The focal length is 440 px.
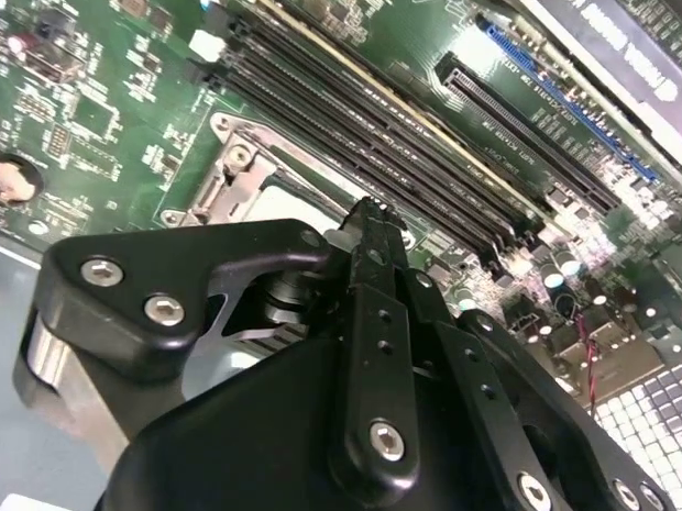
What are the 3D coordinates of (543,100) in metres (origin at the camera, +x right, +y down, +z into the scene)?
(0.075, -0.057, 0.160)

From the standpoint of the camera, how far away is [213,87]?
152mm

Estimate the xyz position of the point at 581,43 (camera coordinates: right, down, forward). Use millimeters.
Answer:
(48, -42, 86)

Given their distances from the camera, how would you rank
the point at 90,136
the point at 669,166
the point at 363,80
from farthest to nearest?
the point at 90,136
the point at 363,80
the point at 669,166

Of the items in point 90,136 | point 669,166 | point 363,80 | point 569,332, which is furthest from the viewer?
point 569,332

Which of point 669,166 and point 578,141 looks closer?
point 669,166

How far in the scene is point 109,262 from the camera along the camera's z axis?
0.240 feet

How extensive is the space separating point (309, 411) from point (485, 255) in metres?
0.14

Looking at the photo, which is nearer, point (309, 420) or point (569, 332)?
point (309, 420)

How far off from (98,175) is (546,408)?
0.19 m

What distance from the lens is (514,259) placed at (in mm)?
184

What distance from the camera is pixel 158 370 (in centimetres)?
6.9

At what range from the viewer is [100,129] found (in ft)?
0.59

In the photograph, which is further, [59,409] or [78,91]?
[78,91]

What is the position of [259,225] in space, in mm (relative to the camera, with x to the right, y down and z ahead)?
(-19, -7, 104)

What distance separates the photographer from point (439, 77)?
0.512 ft

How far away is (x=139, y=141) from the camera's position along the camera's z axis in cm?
18.1

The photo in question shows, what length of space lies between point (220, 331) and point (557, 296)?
0.17 meters

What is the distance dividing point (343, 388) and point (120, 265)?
0.140 ft

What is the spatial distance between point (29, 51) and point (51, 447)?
0.27 meters

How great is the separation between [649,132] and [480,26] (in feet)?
0.24

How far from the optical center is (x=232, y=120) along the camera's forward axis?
0.17 m

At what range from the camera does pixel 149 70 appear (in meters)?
0.16
